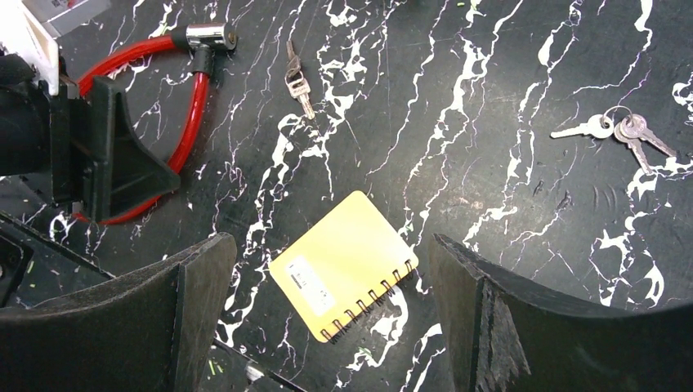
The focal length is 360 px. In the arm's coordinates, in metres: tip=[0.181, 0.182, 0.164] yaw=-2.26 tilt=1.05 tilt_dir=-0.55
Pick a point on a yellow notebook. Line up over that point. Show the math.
Yellow notebook: at (350, 259)
Spot straight below the gripper: (378, 248)
Gap right in the picture ≈ -0.024 m
Gap up in the picture ≈ -0.008 m
Picture right, in the arm's axes = (cos(yaw), sin(yaw)) = (cos(-2.26), sin(-2.26)) = (-0.636, -0.772)
Picture up, in the arm's axes = (-sin(yaw), cos(yaw)) = (0.772, -0.636)
Move = gap right · picture right + gap up · picture up = -0.024 · (-0.636, -0.772) + (-0.008) · (0.772, -0.636) = (0.009, 0.024) m
Target = tip + move = (0.181, 0.182) + (0.009, 0.024) = (0.190, 0.206) m
Distance to move = √(0.009² + 0.024²) = 0.026 m
Lined up before moving (within 0.02 m)? 0.026 ≥ 0.02, so no
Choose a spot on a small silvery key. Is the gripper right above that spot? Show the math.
Small silvery key: at (299, 89)
Spot straight below the gripper: (378, 248)
Gap right in the picture ≈ -0.070 m
Gap up in the picture ≈ 0.147 m
Picture right, in the arm's axes = (cos(yaw), sin(yaw)) = (cos(-2.26), sin(-2.26)) = (-0.636, -0.772)
Picture up, in the arm's axes = (-sin(yaw), cos(yaw)) = (0.772, -0.636)
Move = gap right · picture right + gap up · picture up = -0.070 · (-0.636, -0.772) + 0.147 · (0.772, -0.636) = (0.158, -0.039) m
Target = tip + move = (0.181, 0.182) + (0.158, -0.039) = (0.339, 0.143) m
Distance to move = √(0.158² + (-0.039)²) = 0.163 m
Lined up (within 0.02 m)? 0.163 ≥ 0.02, so no
